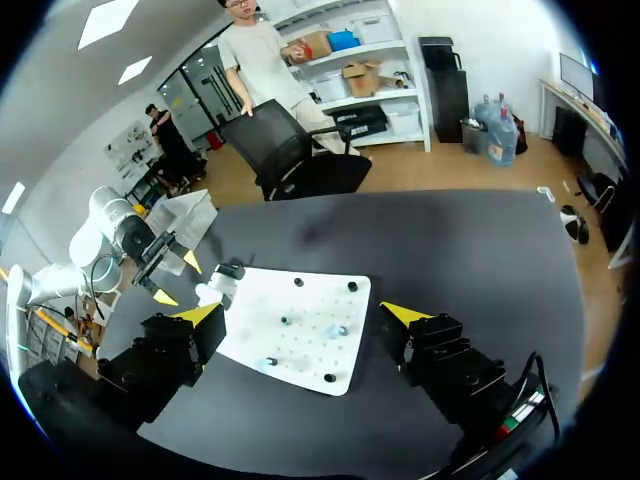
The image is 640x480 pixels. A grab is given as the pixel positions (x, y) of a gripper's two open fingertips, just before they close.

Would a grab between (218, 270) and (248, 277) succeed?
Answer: Yes

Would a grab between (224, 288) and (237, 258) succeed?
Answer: Yes

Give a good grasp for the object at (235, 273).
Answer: [[228, 283], [237, 263]]

